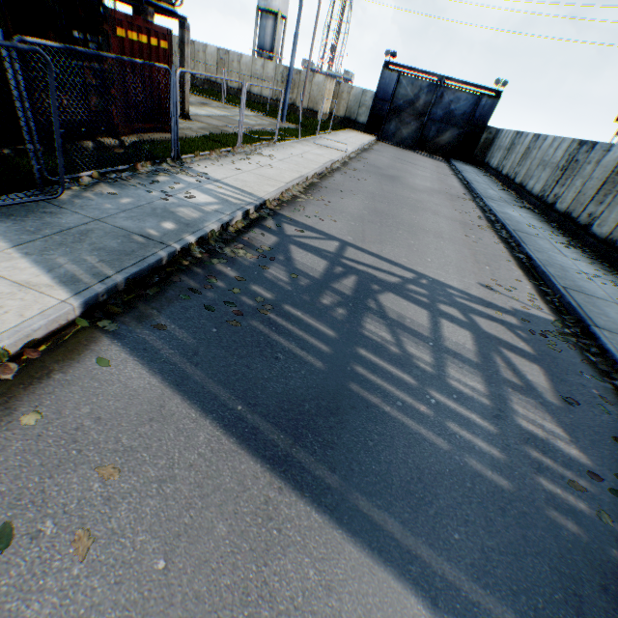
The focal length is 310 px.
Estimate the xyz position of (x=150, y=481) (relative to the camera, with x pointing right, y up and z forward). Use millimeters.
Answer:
(-1248, -1354, 2428)

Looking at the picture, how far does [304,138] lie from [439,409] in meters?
19.0

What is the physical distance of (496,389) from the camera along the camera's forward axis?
14.0 ft

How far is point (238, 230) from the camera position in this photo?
257 inches

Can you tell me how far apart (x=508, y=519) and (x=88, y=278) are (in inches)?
207

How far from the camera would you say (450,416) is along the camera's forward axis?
368cm

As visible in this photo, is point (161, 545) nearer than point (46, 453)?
Yes

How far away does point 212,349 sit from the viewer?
12.1 ft

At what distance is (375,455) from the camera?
3049 mm

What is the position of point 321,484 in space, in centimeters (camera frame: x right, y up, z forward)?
(11, -153, 271)

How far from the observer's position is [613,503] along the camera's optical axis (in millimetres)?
3221

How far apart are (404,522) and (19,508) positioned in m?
2.86

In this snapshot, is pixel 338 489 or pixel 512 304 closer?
pixel 338 489

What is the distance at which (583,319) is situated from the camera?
641cm

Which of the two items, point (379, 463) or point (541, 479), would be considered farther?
point (541, 479)

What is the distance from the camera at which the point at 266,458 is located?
9.12 ft

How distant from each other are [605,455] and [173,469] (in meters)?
4.88

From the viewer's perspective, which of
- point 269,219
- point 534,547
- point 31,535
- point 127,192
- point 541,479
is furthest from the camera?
point 269,219

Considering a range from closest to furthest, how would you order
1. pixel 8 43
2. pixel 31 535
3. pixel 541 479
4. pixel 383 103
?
pixel 31 535 < pixel 541 479 < pixel 8 43 < pixel 383 103

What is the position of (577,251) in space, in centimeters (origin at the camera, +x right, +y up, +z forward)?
(967, 207, 1111)

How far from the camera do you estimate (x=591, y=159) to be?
13.2 meters

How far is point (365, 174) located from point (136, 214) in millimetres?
12020

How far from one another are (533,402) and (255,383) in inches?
149
